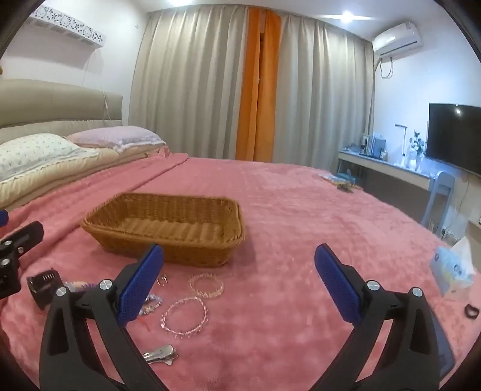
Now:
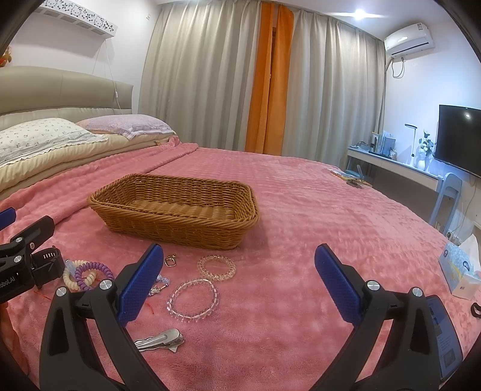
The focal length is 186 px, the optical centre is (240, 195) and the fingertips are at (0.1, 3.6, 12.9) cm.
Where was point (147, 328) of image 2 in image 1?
[144, 345]
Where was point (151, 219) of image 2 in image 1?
[142, 241]
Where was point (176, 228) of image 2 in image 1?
[166, 248]
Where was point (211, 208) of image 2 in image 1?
[200, 225]
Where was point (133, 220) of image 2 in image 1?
[125, 240]
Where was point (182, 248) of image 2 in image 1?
[173, 267]
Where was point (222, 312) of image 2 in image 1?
[212, 328]
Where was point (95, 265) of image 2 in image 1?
[92, 286]
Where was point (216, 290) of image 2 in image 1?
[206, 308]
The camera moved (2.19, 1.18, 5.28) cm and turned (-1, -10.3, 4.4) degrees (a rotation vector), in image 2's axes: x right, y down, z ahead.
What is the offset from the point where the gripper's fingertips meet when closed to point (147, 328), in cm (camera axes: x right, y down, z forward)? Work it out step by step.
Same point in image 1: (144, 345)
Lens distortion: too large to triangulate
Depth by eye ≈ 12.6 cm
Right of the camera ≈ -8.8 cm
Down from the camera ≈ 12.8 cm
Offset = (right, down, depth) - fingertips = (-8.8, 12.8, 12.6) - (0.1, 3.6, 12.9) = (-8.9, 9.2, -0.3) cm
Between the fingers? no
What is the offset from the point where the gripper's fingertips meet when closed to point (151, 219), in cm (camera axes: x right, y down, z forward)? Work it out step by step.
Same point in image 1: (142, 241)
Lens distortion: too large to triangulate
Depth by eye ≈ 22.5 cm
Right of the camera ≈ -11.7 cm
Down from the camera ≈ 3.2 cm
Offset = (right, down, depth) - fingertips = (-11.7, 3.2, 22.5) - (0.1, 3.6, 12.9) = (-11.8, -0.4, 9.6) cm
Between the fingers? no
